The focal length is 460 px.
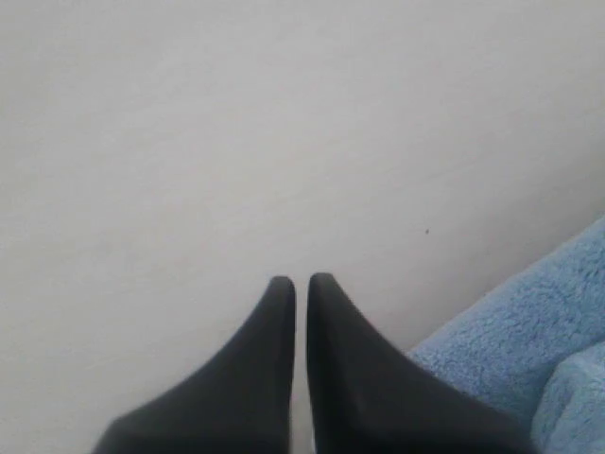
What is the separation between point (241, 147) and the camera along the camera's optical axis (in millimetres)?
242

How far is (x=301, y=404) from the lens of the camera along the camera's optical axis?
0.20m

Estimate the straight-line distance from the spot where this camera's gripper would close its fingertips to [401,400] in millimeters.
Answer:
59

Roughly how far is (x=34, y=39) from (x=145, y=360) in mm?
209

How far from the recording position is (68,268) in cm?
23.8

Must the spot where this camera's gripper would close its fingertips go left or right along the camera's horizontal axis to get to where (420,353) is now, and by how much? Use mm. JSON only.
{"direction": "right", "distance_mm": 46}

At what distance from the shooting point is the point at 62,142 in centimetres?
26.2

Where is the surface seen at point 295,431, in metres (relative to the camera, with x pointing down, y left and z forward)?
(0.096, 0.002, 0.199)

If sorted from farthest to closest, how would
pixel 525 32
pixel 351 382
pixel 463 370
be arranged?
pixel 525 32 → pixel 463 370 → pixel 351 382

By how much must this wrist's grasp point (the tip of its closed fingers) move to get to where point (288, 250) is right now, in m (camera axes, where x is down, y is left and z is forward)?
(-0.011, 0.007, 0.101)

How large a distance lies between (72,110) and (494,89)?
0.23m

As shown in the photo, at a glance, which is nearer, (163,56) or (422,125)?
(422,125)

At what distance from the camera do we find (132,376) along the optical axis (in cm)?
21.7

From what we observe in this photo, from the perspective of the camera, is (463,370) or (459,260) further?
(459,260)

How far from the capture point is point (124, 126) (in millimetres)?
258

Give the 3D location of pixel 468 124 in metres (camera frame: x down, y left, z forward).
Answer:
(-0.039, -0.080, 0.224)

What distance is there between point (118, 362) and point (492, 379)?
16.3cm

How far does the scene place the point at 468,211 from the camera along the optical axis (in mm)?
212

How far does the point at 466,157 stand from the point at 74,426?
0.22 m

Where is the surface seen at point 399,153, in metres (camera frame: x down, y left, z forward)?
(-0.025, -0.048, 0.226)

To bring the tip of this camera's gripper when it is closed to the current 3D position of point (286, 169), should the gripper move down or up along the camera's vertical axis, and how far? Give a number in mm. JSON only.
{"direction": "up", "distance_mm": 50}

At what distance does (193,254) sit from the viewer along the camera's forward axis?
22.9 cm

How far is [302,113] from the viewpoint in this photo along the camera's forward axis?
241 mm

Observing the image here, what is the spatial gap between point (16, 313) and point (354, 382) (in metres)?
0.23

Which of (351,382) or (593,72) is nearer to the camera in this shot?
(351,382)

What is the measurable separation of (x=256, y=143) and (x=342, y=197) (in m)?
0.05

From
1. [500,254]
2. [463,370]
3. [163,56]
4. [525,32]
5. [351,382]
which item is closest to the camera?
[351,382]
